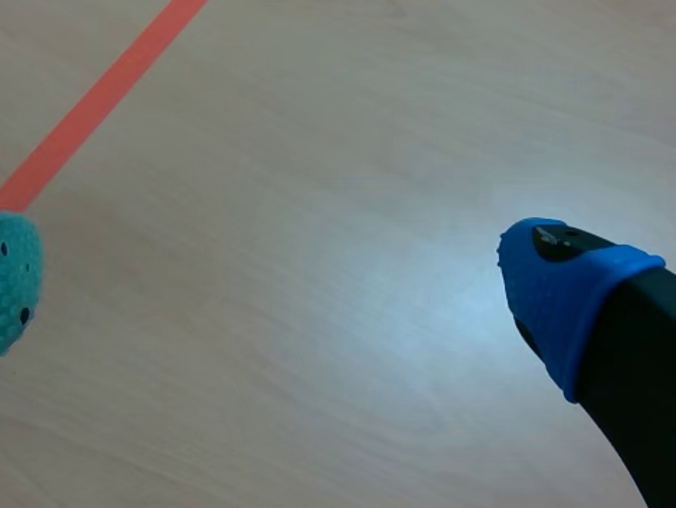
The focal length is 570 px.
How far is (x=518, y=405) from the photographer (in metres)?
0.284

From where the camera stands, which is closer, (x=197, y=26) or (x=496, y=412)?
(x=496, y=412)

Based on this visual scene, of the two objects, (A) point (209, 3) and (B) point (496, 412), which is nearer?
(B) point (496, 412)

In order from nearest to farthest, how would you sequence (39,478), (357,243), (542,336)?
(542,336) → (39,478) → (357,243)

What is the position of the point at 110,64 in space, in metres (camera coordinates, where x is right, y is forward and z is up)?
(-0.143, 0.343, 0.119)

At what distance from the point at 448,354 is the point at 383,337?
0.111 ft

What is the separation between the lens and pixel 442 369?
11.29 inches

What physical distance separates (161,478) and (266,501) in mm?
48

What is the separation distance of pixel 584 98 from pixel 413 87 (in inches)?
4.47

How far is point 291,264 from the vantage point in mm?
301

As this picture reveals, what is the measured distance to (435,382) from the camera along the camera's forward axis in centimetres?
28.4

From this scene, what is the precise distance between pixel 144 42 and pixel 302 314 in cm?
20.9

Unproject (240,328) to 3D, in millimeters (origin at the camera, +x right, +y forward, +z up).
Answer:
(-49, 286, -38)

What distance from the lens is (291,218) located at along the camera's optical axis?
31.1 cm

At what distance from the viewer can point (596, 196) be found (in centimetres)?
33.5

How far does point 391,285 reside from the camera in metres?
0.301

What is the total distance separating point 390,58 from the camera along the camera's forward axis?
361 mm

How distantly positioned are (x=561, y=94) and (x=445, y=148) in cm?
9.4

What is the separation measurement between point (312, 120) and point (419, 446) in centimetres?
19.2

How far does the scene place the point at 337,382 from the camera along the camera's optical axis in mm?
279

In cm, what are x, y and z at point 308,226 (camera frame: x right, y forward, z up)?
(-1.6, 31.0, 1.5)

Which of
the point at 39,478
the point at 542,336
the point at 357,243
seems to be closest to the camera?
the point at 542,336

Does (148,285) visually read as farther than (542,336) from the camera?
Yes
